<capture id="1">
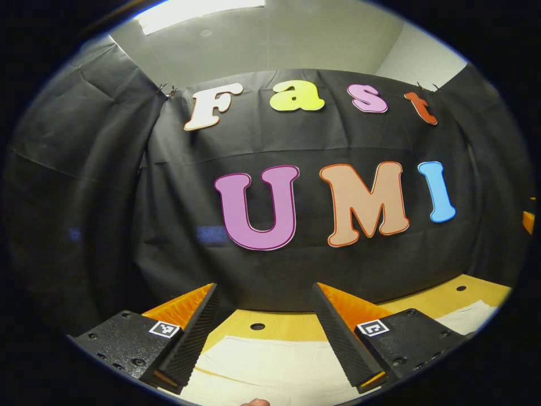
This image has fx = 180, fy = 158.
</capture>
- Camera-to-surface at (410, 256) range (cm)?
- approximately 52.1cm
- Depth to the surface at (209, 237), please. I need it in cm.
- approximately 63.4cm
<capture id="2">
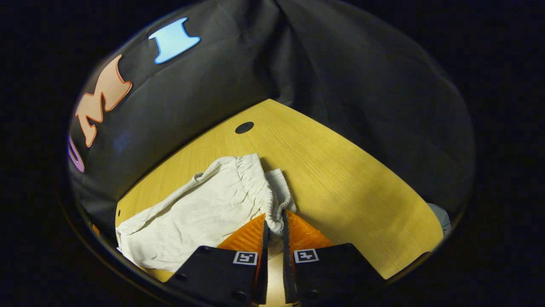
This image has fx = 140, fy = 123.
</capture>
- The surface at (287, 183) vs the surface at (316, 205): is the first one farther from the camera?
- yes
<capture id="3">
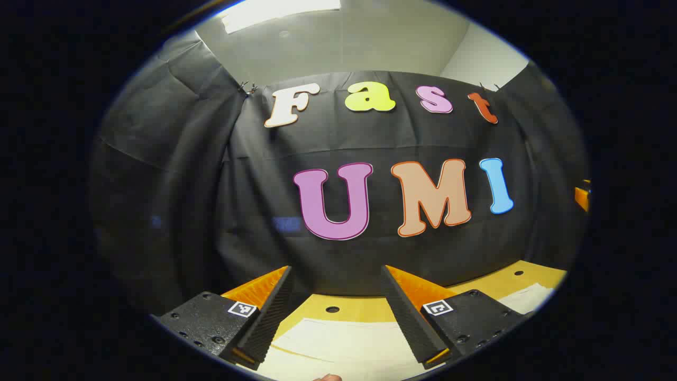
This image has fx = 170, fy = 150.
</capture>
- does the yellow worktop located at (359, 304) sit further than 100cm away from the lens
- no
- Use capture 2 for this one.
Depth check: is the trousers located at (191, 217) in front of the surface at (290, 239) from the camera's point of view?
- no
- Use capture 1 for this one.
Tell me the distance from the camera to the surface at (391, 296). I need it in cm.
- approximately 51.2cm
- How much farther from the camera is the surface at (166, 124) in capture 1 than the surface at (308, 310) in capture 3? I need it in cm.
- 20.8cm
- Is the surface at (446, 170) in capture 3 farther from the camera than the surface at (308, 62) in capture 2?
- yes
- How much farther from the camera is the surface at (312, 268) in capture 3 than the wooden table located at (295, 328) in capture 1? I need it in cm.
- 15.3cm
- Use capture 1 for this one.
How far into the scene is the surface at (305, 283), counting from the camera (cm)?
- approximately 58.0cm
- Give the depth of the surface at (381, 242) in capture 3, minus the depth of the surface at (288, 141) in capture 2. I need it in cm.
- 32.9cm
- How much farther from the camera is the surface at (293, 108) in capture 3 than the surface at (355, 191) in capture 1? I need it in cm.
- 14.3cm
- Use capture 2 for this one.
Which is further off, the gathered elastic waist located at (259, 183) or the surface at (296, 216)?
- the gathered elastic waist located at (259, 183)
